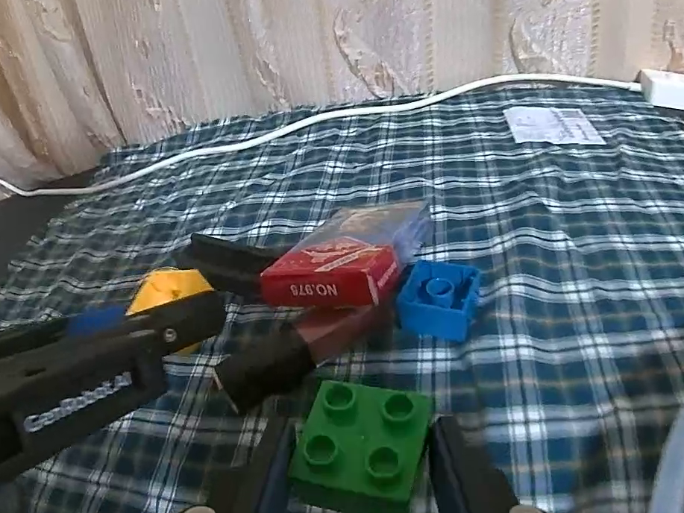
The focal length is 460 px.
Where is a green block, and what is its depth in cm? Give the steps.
Position in the image: (359, 455)
Opposite edges: (301, 437), (420, 462)
Size in the image = sqrt((420 - 301)^2 + (462 - 437)^2) = 122 px
Physical size ≈ 3.1 cm
Distance from the camera = focal length * physical size / size in the image = 460 * 3.1 / 122 = 11.7 cm
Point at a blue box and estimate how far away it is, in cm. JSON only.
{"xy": [437, 297], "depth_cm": 20.7}
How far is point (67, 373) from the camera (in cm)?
9.2
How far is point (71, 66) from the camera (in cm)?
39.5
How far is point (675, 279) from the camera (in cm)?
20.9
